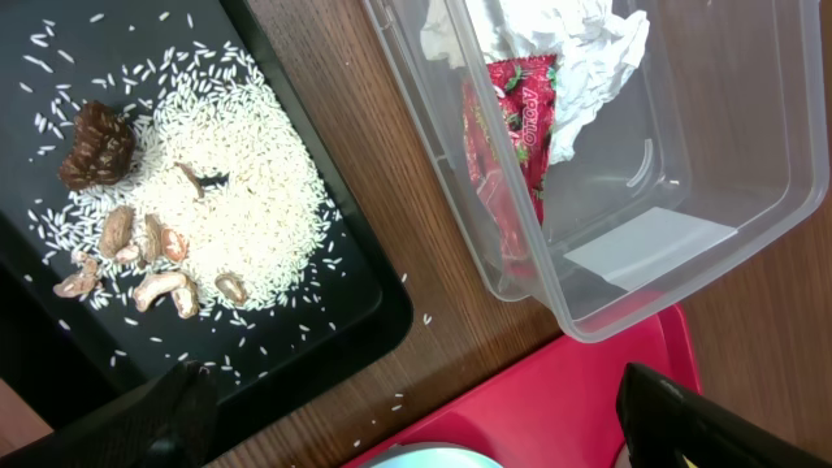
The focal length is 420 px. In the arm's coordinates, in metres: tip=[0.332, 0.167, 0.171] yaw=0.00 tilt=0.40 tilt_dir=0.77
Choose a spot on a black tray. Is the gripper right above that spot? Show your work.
Black tray: pixel (365, 303)
Going straight down, the gripper lands at: (331, 237)
Gap right in the picture ≈ 0.021 m
Gap up in the picture ≈ -0.046 m
Picture right, in the arm's axes = (cos(yaw), sin(yaw)) = (cos(0.00), sin(0.00)) = (1.000, 0.000)
Picture up, in the arm's axes = (-sin(yaw), cos(yaw)) = (0.000, 1.000)
Move = gap right * picture right + gap up * picture up = 0.021 * (1.000, 0.000) + (-0.046) * (0.000, 1.000) = (0.021, -0.046) m
New position = tip + move = (0.332, 0.167) + (0.021, -0.046) = (0.353, 0.121) m
Length of the move = sqrt(0.021^2 + (-0.046)^2) = 0.051 m
Lined up (within 0.02 m)? 0.051 >= 0.02, so no
